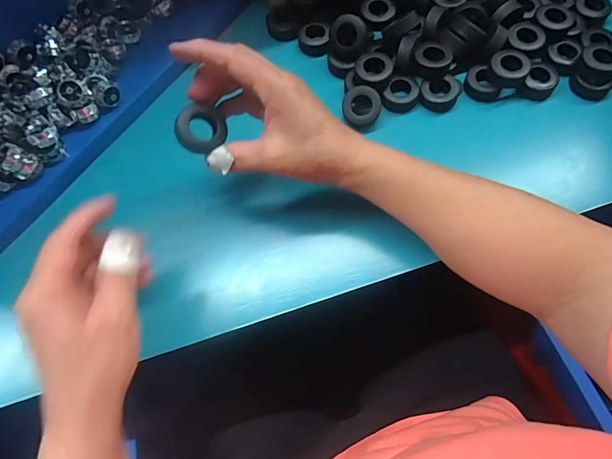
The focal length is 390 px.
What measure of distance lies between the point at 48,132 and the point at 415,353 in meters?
0.476

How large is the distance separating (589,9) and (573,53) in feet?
0.259

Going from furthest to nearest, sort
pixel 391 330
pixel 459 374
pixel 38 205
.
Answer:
pixel 391 330 > pixel 459 374 > pixel 38 205

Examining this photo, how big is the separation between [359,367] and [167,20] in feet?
1.611

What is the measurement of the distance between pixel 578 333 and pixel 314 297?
19.3 centimetres

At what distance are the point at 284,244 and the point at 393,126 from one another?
167 mm

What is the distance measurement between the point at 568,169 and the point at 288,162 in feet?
0.915

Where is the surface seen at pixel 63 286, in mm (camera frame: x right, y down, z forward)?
(-146, 34, 244)

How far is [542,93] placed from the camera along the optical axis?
0.387 meters

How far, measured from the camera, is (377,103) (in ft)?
1.242

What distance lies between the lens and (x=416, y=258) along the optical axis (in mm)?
330

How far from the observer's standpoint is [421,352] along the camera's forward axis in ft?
1.671

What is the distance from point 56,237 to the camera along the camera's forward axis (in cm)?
25.0

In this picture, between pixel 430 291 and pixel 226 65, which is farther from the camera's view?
pixel 430 291

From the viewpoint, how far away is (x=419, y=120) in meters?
0.400

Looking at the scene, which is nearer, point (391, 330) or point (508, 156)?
point (508, 156)

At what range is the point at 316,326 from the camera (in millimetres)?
564

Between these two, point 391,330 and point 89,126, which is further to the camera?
point 391,330

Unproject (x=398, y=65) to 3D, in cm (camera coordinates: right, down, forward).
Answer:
(9.5, -16.8, 39.5)

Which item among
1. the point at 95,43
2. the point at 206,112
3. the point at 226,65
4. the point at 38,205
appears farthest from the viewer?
the point at 95,43

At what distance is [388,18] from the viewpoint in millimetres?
419

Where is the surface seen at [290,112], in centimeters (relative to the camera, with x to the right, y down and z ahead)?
(-1.1, -8.3, 27.9)

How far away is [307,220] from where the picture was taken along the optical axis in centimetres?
36.2
